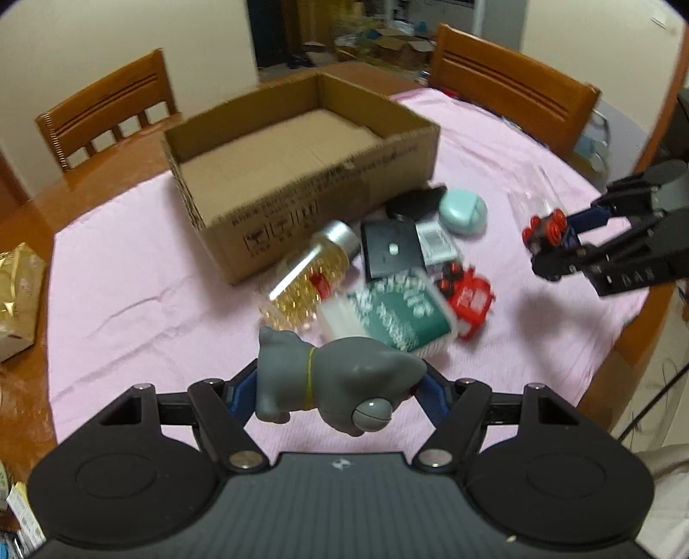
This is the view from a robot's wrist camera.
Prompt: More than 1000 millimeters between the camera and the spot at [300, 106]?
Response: nope

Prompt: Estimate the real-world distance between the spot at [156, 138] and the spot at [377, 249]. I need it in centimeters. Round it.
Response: approx. 48 centimeters

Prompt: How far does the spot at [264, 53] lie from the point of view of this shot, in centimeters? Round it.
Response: approx. 287 centimeters

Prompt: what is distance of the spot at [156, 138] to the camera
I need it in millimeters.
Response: approx. 464 millimeters

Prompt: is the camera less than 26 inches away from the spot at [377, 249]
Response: yep

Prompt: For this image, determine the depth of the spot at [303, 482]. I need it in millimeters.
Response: approx. 53 millimeters

